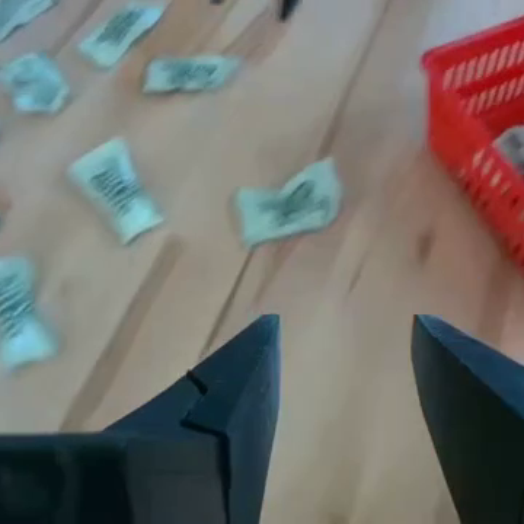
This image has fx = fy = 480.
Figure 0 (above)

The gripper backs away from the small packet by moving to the right.
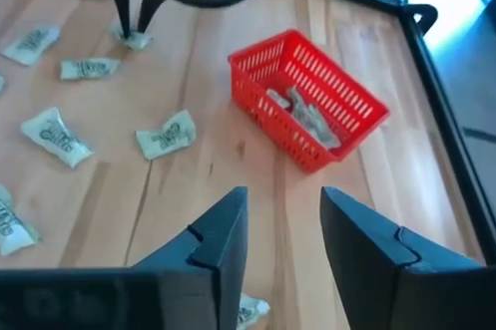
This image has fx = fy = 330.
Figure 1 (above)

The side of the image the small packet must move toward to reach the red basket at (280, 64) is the right.
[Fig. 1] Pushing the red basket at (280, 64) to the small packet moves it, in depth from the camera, closer
